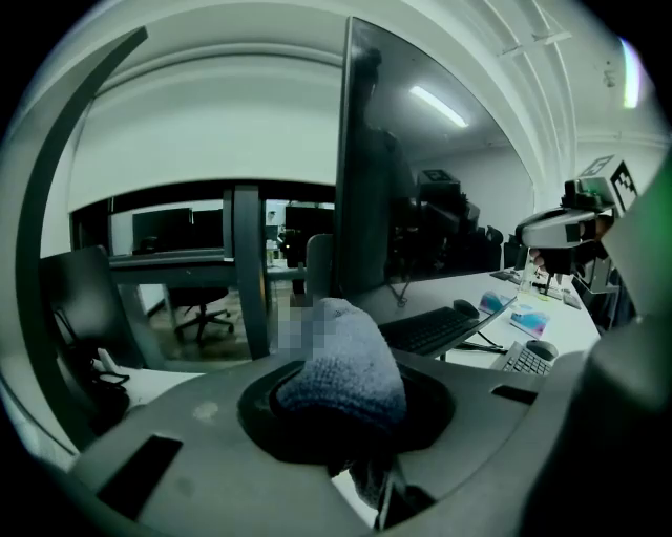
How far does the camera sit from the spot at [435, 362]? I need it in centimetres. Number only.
6.6

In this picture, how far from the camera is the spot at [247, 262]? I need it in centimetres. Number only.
47.7

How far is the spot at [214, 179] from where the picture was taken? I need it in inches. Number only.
14.4

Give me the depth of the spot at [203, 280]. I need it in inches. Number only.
18.1

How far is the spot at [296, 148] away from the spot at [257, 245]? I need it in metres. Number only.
0.336

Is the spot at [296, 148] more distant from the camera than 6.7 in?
Yes.

